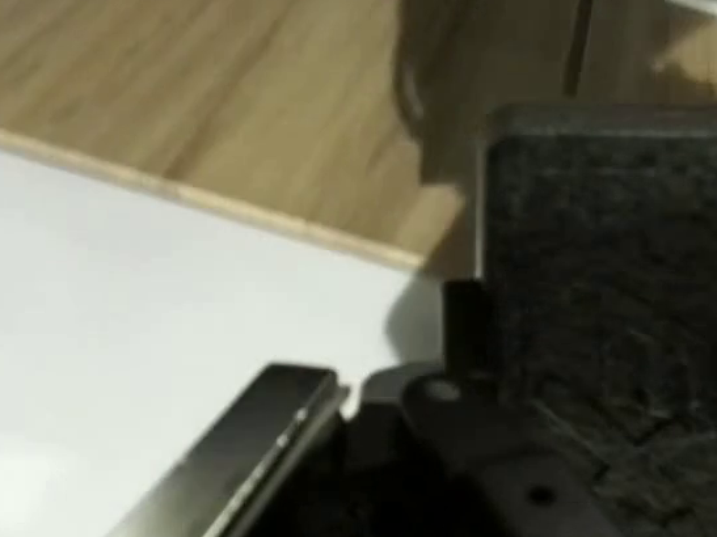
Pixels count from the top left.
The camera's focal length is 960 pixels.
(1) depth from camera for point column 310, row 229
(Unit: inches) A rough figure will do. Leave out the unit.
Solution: 19
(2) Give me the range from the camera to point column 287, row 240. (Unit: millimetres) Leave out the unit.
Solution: 480
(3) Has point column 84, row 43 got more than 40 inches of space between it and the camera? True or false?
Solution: False.
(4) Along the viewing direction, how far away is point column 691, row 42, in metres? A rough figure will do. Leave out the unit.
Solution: 0.69
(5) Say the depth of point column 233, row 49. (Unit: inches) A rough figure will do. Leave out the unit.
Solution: 23
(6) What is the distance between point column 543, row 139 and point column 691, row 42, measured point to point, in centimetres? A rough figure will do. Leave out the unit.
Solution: 59
